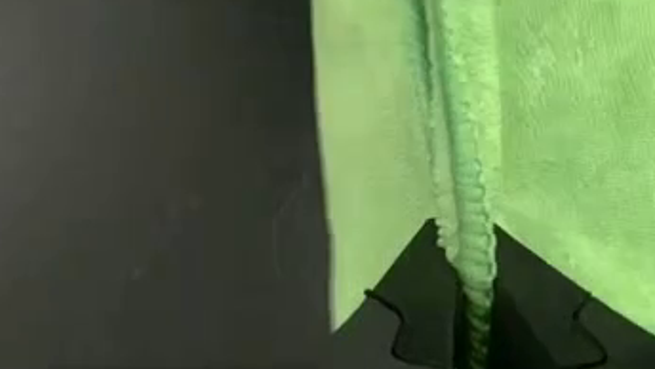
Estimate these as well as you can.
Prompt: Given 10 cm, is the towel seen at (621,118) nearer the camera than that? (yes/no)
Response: No

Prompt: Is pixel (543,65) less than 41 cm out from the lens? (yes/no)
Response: Yes

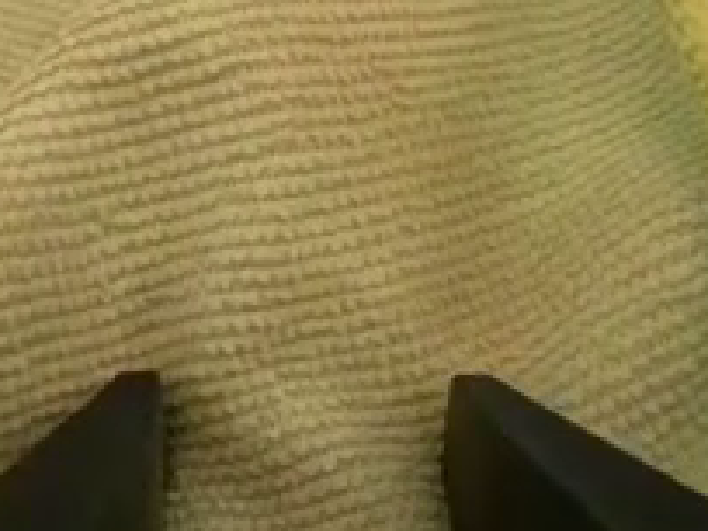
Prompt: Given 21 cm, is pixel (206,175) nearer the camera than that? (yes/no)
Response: Yes

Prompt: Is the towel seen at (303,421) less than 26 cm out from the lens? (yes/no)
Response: Yes

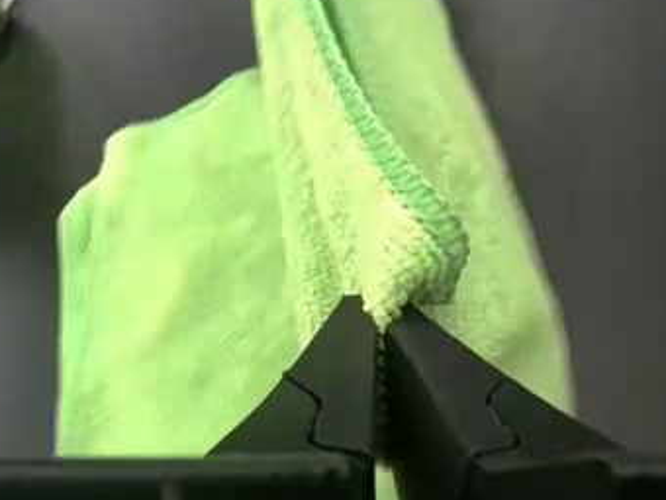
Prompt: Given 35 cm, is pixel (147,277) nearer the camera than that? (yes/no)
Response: Yes

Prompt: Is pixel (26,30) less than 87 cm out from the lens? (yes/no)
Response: Yes

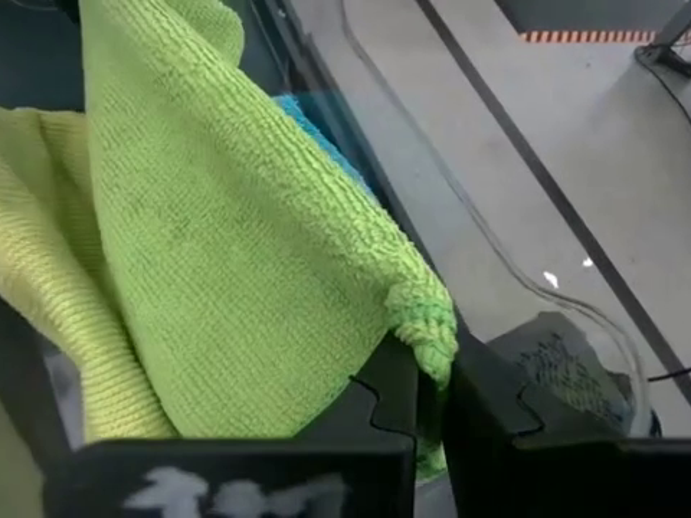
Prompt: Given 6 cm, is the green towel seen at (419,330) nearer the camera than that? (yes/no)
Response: No

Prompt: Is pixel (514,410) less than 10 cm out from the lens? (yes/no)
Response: Yes

